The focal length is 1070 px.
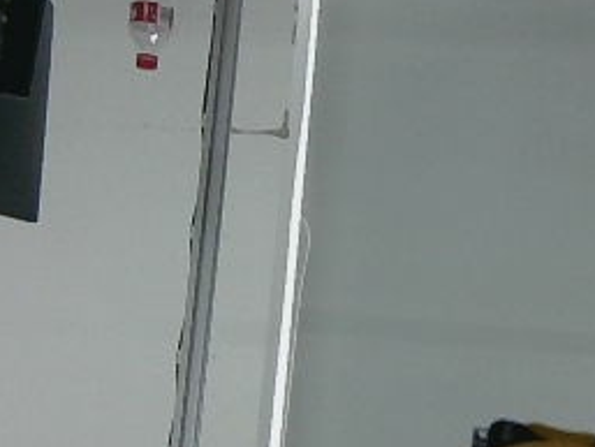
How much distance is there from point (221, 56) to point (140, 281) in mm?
1146

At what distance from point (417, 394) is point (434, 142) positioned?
1.899ft

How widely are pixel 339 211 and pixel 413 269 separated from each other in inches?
8.75

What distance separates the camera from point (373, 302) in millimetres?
2478

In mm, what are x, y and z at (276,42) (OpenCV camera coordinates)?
(-49, -430, 2573)

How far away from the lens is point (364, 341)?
2476 millimetres

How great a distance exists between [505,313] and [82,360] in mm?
967

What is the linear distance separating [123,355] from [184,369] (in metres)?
1.104

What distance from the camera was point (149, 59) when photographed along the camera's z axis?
5.174 feet

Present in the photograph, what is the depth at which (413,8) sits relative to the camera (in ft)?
8.273

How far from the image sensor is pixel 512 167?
2.420 meters

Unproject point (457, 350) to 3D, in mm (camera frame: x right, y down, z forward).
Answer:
(360, 289, 2418)

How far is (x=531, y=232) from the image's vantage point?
2.397m

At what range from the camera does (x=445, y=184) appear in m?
2.458

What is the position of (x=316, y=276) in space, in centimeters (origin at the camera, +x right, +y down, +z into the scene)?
(4.5, 12.3, 251.9)

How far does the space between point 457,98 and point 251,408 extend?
85.2 centimetres

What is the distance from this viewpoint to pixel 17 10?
4.263 feet

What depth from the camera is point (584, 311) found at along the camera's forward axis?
235.0cm
